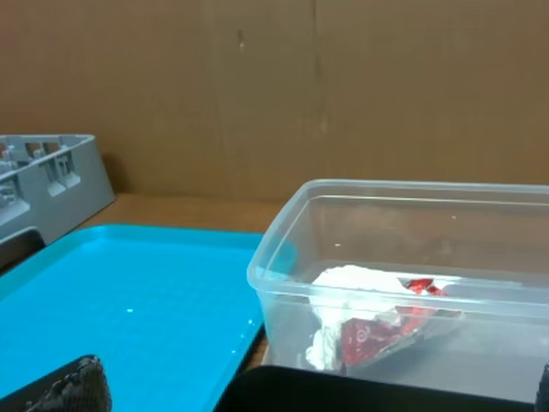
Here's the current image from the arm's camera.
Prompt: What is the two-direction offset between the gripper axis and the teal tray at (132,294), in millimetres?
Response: 194 millimetres left, 192 millimetres down

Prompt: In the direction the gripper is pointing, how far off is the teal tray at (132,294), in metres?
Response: about 0.309 metres

